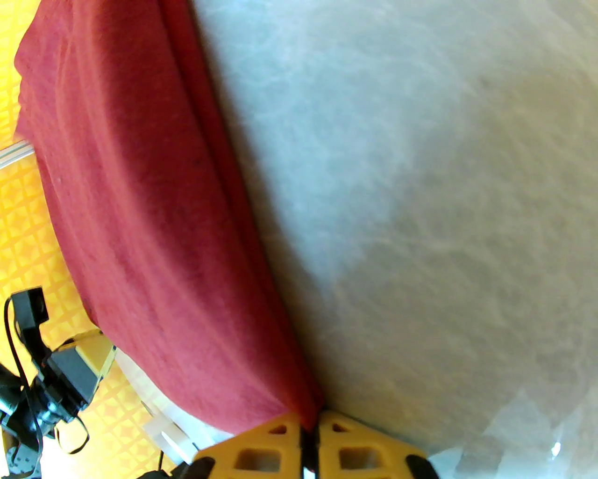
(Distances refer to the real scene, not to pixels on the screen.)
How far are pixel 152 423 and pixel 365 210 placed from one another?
531 mm

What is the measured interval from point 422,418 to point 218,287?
0.187 ft

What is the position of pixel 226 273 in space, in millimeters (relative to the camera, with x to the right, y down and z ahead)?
(-17, 4, 69)

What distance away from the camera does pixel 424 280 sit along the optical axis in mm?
48

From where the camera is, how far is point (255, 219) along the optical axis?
69 millimetres

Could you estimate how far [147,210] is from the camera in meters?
0.067

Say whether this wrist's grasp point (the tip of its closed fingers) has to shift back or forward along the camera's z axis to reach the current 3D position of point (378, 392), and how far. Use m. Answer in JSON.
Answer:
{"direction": "back", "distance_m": 0.023}

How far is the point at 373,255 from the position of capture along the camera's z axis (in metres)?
0.053

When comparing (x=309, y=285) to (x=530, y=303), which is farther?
(x=309, y=285)

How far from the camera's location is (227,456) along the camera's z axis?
6.0 cm

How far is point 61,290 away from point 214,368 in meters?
0.712

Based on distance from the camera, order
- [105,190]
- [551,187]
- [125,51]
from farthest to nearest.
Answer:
1. [105,190]
2. [125,51]
3. [551,187]

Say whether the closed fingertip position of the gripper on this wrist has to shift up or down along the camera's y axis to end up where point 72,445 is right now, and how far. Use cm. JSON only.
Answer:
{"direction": "down", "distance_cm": 42.8}

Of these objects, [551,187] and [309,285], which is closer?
[551,187]

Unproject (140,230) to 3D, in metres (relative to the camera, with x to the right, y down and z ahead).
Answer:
(-0.041, -0.007, 0.073)

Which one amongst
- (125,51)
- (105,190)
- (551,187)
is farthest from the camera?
(105,190)

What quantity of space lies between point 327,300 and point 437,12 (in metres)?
0.057

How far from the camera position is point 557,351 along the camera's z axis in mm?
35

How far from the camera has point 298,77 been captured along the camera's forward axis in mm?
46

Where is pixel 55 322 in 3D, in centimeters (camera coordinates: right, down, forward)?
(-58.1, 15.7, 54.6)

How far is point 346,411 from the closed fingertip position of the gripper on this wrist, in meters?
0.015

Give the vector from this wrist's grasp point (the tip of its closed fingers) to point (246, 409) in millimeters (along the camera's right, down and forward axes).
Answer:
(-22, 7, 13)

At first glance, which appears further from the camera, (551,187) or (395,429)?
(395,429)

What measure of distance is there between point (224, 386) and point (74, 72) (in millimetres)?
164

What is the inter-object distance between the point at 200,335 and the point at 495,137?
0.308 ft

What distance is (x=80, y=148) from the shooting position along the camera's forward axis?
0.374ft

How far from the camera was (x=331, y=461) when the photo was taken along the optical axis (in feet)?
0.198
